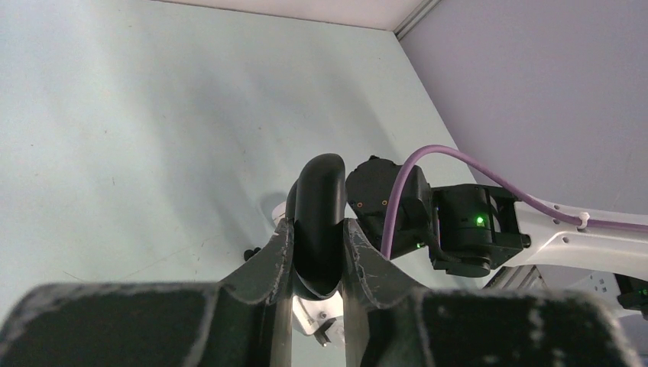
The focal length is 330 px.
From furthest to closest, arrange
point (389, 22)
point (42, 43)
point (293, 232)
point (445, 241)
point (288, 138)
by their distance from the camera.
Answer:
point (389, 22), point (288, 138), point (42, 43), point (445, 241), point (293, 232)

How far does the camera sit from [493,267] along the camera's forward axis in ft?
1.051

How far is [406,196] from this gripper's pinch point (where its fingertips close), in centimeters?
14.7

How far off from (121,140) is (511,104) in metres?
0.861

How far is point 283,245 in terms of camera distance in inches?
4.32

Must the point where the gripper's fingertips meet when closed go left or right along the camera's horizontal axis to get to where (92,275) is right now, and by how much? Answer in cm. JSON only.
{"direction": "left", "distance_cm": 24.4}

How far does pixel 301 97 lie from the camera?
24.84 inches

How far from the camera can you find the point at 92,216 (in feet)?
1.191

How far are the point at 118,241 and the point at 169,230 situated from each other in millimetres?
55

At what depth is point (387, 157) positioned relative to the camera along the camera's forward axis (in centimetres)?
71.3

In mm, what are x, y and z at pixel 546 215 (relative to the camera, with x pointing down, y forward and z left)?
(31, 313, -211)

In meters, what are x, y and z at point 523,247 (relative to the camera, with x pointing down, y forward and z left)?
(0.058, 0.297, -0.179)

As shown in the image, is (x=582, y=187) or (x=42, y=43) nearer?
(x=42, y=43)

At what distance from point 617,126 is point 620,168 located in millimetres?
93

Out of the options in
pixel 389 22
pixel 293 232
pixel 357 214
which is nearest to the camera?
pixel 293 232

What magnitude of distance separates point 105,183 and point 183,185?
0.088m

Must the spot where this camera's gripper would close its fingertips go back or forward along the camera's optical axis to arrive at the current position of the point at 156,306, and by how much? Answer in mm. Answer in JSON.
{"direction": "back", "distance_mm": 116}

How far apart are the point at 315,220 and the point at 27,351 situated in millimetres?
110

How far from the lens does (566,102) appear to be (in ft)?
2.482

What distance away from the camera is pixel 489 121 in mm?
885

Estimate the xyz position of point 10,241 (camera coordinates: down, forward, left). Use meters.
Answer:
(0.056, 0.317, 0.307)

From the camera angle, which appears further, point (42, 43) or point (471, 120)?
point (471, 120)

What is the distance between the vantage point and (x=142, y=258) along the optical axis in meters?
0.375

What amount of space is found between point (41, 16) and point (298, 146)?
15.06 inches

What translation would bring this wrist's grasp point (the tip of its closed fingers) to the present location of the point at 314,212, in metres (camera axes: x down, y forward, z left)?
(-0.007, -0.010, 0.003)

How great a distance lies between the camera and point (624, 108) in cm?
69.0

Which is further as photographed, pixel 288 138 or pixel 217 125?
pixel 288 138
